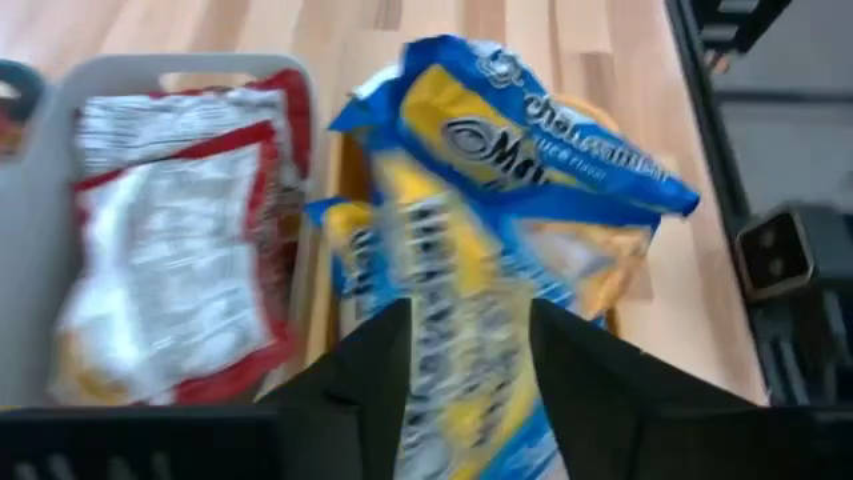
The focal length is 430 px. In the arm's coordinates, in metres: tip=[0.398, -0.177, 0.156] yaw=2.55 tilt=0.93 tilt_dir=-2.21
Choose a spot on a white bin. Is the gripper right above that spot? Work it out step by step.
White bin: pixel (40, 254)
Where the gripper would land: (462, 343)
Offset right in the picture ~ -0.203 m
Offset up in the picture ~ 0.072 m
Picture right, in the arm's axes = (cos(yaw), sin(yaw)) = (cos(2.55), sin(2.55)) = (-0.830, 0.558)
Picture up, in the arm's axes = (-sin(yaw), cos(yaw)) = (-0.558, -0.830)
Move = offset right * picture right + offset up * picture up = -0.203 * (-0.830, 0.558) + 0.072 * (-0.558, -0.830) = (0.128, -0.173) m
New position = tip + move = (0.398, -0.177) + (0.128, -0.173) = (0.526, -0.350) m
Distance to move = sqrt(0.128**2 + (-0.173)**2) = 0.215 m
Lined up (within 0.02 m)? 0.215 >= 0.02, so no
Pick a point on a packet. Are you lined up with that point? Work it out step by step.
Packet: pixel (173, 338)
Where the gripper would land: (462, 343)
Offset right in the picture ~ -0.117 m
Offset up in the picture ~ 0.026 m
Picture right, in the arm's axes = (cos(yaw), sin(yaw)) = (cos(2.55), sin(2.55)) = (-0.830, 0.558)
Picture up, in the arm's axes = (-sin(yaw), cos(yaw)) = (-0.558, -0.830)
Move = offset right * picture right + offset up * picture up = -0.117 * (-0.830, 0.558) + 0.026 * (-0.558, -0.830) = (0.083, -0.087) m
New position = tip + move = (0.398, -0.177) + (0.083, -0.087) = (0.481, -0.264) m
Distance to move = sqrt(0.083**2 + (-0.087)**2) = 0.120 m
Lined up (within 0.02 m)? 0.120 >= 0.02, so no
